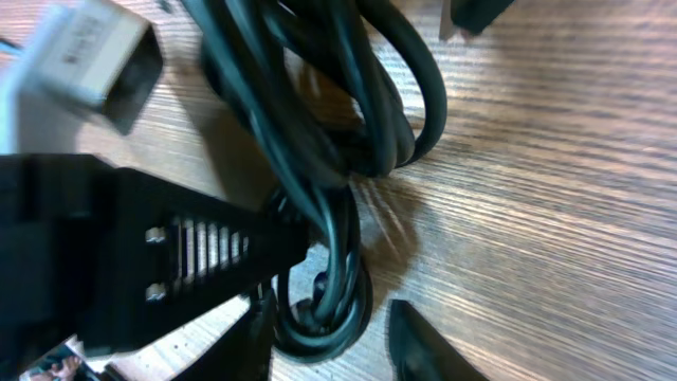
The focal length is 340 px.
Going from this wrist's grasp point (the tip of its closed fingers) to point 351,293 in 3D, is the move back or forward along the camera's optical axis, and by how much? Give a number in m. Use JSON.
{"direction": "forward", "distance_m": 0.039}

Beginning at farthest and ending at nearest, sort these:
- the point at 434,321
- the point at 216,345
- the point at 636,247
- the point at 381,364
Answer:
the point at 381,364 → the point at 434,321 → the point at 636,247 → the point at 216,345

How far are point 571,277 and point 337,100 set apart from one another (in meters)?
0.103

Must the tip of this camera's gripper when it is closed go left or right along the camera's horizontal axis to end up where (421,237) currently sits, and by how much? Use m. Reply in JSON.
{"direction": "right", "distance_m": 0.034}

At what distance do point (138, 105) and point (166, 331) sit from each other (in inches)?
3.91

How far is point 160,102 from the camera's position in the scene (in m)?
0.200

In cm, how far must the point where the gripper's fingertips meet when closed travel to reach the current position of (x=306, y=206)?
3.9

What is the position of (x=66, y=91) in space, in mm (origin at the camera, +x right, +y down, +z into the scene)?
(-95, -35, 120)

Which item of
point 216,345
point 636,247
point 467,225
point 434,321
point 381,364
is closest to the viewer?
point 216,345

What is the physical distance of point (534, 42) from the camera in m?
0.097

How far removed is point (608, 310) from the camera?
10.8cm

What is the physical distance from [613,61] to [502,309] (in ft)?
0.286

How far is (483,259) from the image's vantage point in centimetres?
12.4

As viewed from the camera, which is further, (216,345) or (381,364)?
(381,364)

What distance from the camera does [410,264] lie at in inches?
5.58

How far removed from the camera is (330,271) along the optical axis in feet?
0.415

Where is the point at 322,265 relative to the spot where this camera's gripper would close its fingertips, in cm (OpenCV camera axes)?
(-0.6, 0.2, 7.4)

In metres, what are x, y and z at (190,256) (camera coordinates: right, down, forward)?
(-0.057, 0.027, 0.136)

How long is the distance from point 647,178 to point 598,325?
0.051 meters

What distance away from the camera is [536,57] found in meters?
0.098

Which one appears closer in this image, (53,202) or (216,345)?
(216,345)

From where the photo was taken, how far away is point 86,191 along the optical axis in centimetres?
10.4

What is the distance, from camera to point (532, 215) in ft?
0.364

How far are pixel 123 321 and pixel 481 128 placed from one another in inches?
5.36

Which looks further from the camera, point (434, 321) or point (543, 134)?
point (434, 321)

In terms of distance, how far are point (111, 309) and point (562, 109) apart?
0.156m

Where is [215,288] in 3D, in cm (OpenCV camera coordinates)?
(-4.8, 4.0, 13.7)
